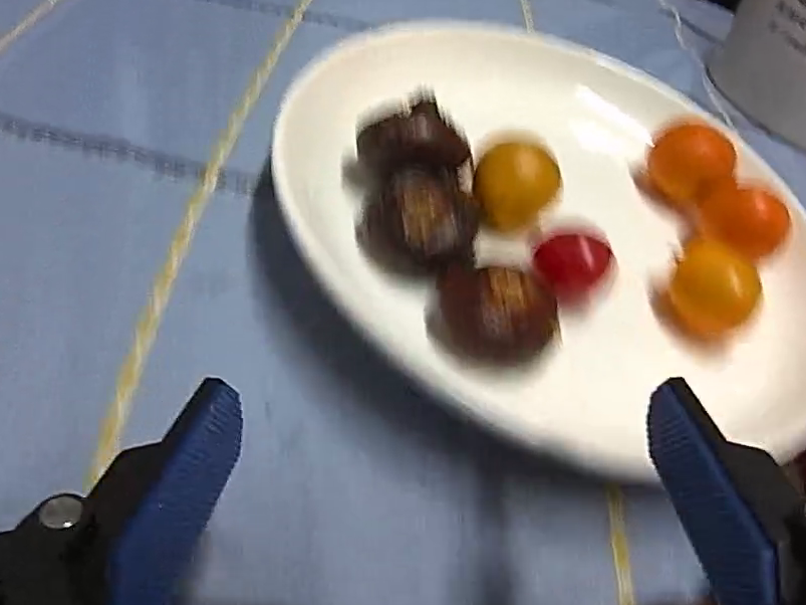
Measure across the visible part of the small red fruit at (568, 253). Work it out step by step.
True size ≈ 2.5 cm
Edge pixels: (553, 233), (597, 290)
Size in the image = √((597 − 553)² + (290 − 233)²) = 72 px
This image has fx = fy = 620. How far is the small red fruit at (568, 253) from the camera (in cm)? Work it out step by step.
Depth = focal length × true size ÷ size in the image = 620 × 2.5 ÷ 72 = 21.5 cm
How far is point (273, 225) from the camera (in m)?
0.232
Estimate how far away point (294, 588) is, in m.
0.140
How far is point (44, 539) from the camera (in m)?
0.062
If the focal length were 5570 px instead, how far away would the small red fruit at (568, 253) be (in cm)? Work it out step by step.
Depth = focal length × true size ÷ size in the image = 5570 × 2.5 ÷ 72 = 193.4 cm
